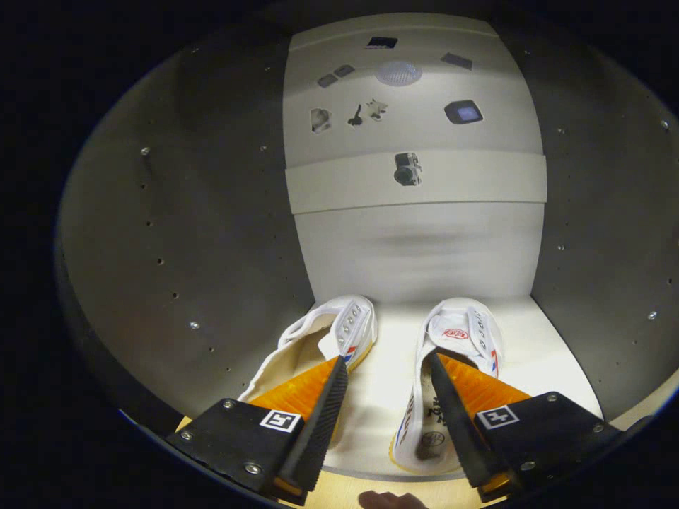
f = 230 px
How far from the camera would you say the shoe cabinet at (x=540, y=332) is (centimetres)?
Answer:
Approximately 18.0 cm
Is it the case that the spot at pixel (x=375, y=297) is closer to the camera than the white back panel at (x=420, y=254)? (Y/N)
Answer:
N
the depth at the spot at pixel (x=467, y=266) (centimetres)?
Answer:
Approximately 26.8 cm
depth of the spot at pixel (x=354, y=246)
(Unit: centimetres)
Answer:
Approximately 30.9 cm
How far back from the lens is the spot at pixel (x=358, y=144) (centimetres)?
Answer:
Approximately 25.8 cm
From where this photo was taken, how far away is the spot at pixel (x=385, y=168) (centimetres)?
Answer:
Approximately 25.7 cm
